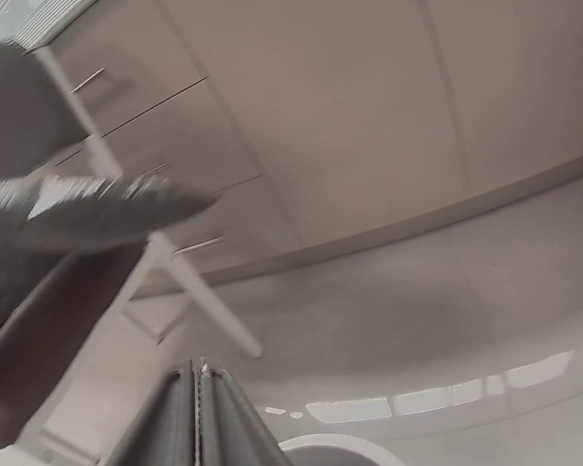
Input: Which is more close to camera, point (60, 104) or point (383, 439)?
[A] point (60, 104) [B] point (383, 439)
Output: A
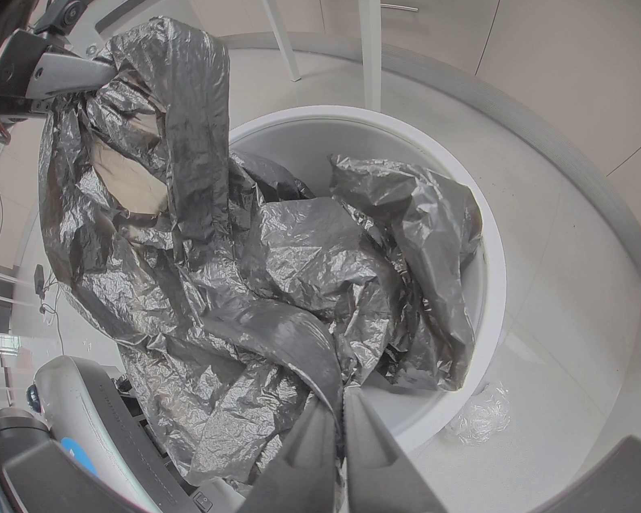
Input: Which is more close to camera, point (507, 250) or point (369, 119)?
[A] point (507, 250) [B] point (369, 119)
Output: B
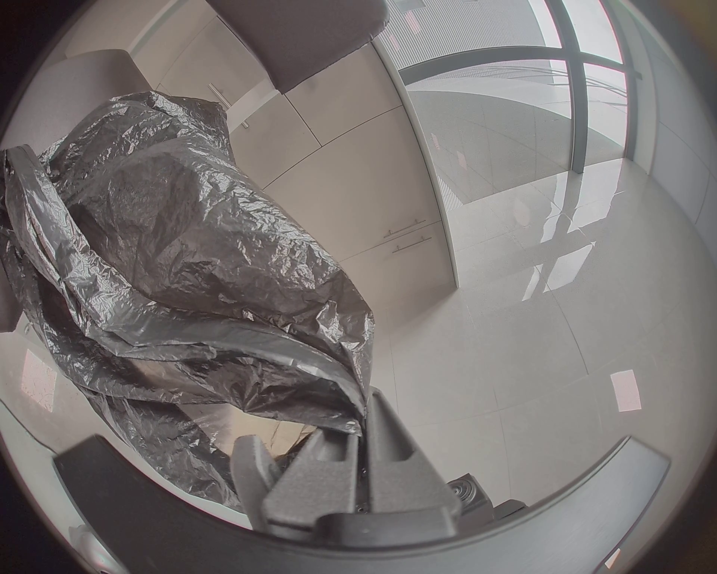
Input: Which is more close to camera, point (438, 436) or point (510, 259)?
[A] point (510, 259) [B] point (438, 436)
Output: B
